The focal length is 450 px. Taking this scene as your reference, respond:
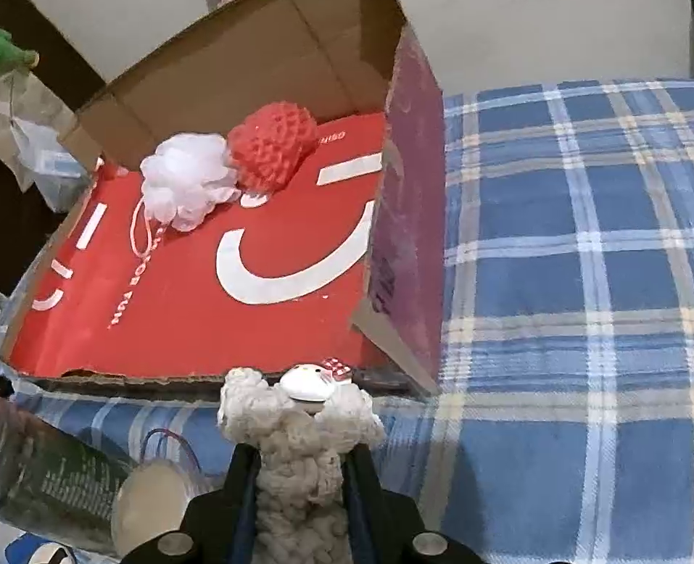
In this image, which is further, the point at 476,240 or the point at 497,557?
the point at 476,240

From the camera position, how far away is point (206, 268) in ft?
1.065

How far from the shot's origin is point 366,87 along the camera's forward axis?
34.3 cm

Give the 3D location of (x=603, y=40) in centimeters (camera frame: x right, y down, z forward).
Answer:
(68.5, -65.7, 91.4)

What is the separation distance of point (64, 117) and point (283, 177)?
127.0 centimetres

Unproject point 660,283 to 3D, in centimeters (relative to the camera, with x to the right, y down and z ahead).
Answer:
(14.5, -0.5, 17.1)

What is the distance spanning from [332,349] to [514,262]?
10.3 centimetres

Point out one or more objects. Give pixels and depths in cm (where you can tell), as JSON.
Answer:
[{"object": "cream knitted scrunchie", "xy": [298, 462], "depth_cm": 10.3}, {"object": "white mesh pouf", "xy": [186, 180]}, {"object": "red knitted ball", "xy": [273, 147], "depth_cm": 32.9}, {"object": "blue plaid bed cover", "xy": [628, 317], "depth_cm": 17.0}]

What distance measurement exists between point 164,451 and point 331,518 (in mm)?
171

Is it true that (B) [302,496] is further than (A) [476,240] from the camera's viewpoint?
No

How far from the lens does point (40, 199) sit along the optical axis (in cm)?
110.7

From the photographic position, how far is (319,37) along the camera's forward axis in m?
0.313

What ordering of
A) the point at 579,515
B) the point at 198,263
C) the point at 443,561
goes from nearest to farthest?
the point at 443,561, the point at 579,515, the point at 198,263

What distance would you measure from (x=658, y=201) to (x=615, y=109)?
96mm

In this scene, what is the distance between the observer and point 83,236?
0.405m

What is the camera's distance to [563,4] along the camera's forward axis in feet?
2.886

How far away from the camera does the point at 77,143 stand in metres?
0.409

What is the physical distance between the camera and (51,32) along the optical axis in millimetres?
1121
